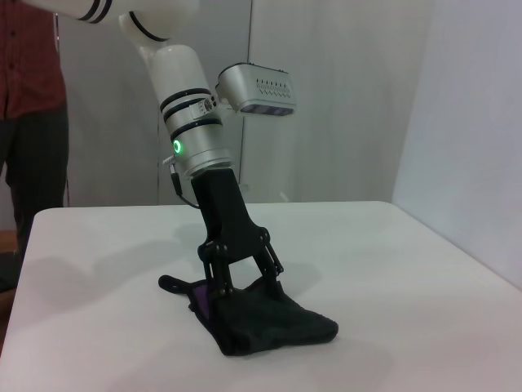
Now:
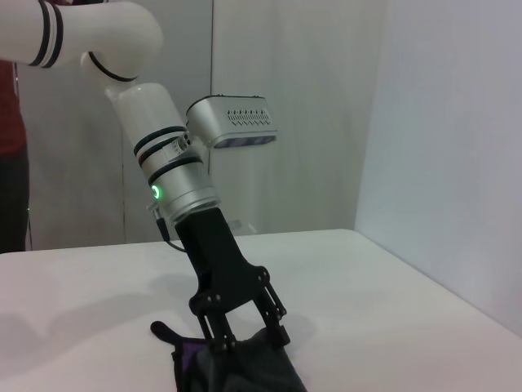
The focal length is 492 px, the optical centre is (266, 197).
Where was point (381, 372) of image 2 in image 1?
[413, 343]
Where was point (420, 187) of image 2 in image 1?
[463, 161]
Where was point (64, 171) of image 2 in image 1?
[102, 131]
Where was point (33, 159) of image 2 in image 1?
[72, 118]
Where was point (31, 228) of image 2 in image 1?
[69, 185]
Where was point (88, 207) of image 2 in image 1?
[124, 168]
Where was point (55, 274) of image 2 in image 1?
[97, 229]
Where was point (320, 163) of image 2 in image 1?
[358, 134]
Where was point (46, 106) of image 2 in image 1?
[86, 66]
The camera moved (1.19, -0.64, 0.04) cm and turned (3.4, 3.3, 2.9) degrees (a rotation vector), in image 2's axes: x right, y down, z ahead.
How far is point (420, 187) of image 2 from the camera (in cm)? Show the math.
In image 1: (463, 161)
Lens distortion: small
Corrected for the turn = (463, 161) rotated by (-3.4, -3.3, -2.9) degrees = (429, 182)
Parallax in x = 429 - 420 = 9 px, too small to triangulate
Depth by eye ≈ 73.3 cm
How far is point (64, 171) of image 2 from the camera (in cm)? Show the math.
In image 1: (102, 131)
Lens distortion: small
Corrected for the turn = (102, 131) rotated by (-3.4, -3.3, -2.9) degrees = (68, 169)
Parallax in x = 68 - 64 = 4 px, too small to triangulate
Depth by eye ≈ 191.7 cm
